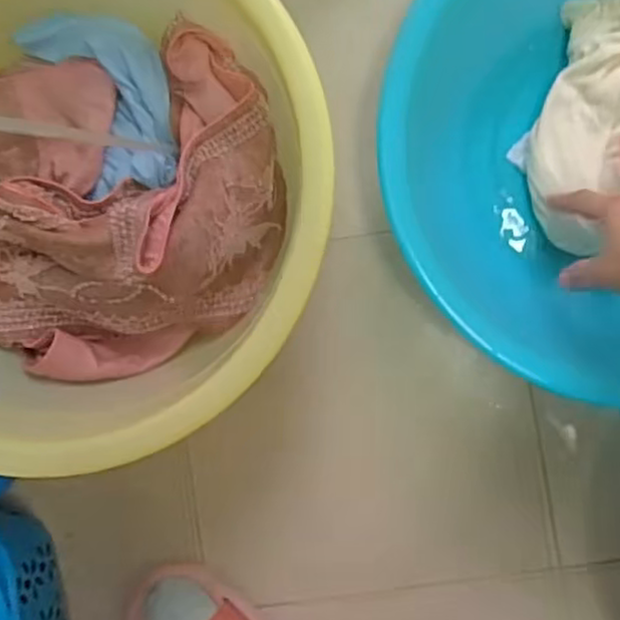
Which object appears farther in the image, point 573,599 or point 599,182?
point 573,599

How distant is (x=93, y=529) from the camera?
2.170 ft

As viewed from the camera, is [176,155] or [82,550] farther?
[82,550]

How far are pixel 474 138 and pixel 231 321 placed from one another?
0.247 metres

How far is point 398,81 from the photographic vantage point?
1.635ft

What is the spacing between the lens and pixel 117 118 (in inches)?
23.21

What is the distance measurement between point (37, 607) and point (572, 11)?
25.34 inches

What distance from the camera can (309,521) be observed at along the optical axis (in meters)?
0.681

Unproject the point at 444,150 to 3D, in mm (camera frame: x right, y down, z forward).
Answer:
(106, -126, 553)

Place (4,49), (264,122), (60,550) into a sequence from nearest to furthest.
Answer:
(264,122), (4,49), (60,550)

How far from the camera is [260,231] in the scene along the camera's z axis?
0.570 meters

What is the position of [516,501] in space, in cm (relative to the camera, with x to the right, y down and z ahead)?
(17.8, 15.9, 63.5)

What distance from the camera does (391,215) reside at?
50.9cm

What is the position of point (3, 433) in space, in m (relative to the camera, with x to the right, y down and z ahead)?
(-0.230, 0.089, 0.584)

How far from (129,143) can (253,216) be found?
0.391 feet

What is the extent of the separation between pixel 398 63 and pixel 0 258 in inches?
13.44

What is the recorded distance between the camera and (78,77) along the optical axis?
63.2 centimetres

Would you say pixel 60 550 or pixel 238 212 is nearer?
pixel 238 212

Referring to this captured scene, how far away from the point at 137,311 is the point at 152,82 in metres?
0.184

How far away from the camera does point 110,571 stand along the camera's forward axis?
2.215 feet

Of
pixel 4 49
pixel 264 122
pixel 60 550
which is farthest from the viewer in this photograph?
pixel 60 550

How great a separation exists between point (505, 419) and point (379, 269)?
16.7 centimetres

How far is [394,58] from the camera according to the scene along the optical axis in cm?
49.4
